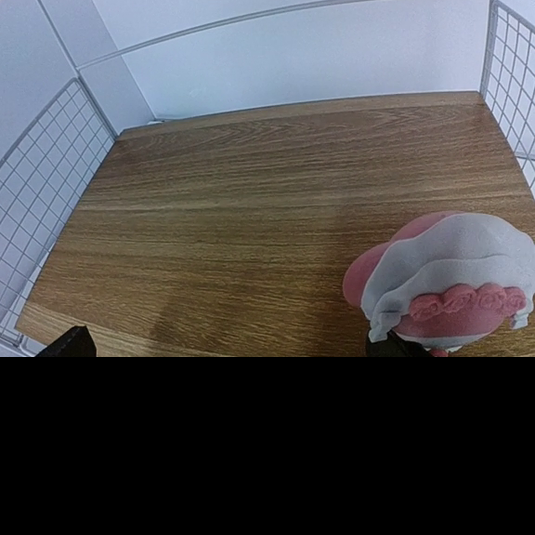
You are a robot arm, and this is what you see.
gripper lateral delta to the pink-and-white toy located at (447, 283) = Right by 5cm.
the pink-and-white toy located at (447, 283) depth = 6cm.
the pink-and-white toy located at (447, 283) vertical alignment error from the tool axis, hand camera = Up by 4cm.
